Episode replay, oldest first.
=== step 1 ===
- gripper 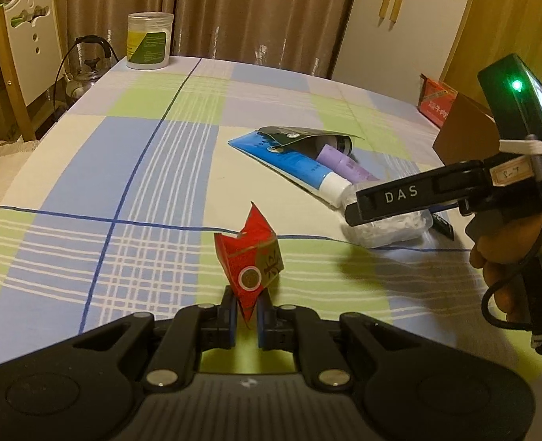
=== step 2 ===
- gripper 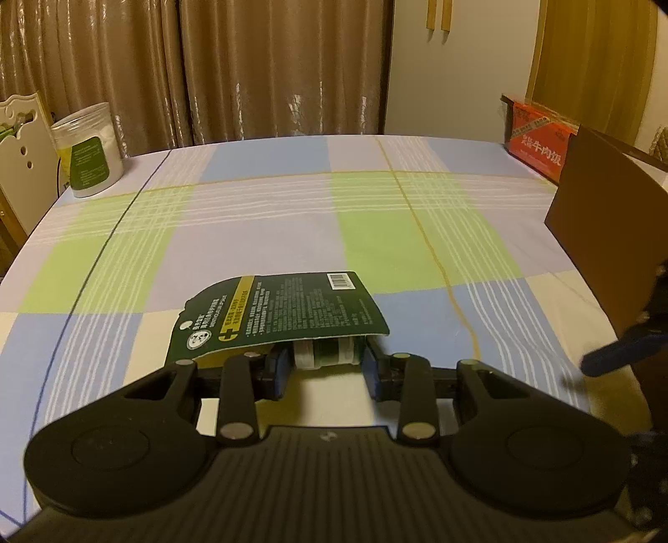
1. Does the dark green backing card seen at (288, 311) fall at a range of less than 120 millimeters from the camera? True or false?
False
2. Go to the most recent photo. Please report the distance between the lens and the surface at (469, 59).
565 millimeters
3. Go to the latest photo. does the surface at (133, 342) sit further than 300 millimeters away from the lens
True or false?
False
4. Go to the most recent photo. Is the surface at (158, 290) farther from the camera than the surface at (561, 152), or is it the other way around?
The surface at (561, 152)
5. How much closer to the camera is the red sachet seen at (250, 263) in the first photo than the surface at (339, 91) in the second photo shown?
991 millimeters
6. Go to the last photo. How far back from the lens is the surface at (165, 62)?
887 millimeters
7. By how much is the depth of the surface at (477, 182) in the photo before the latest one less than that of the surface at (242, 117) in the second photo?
1011 millimeters
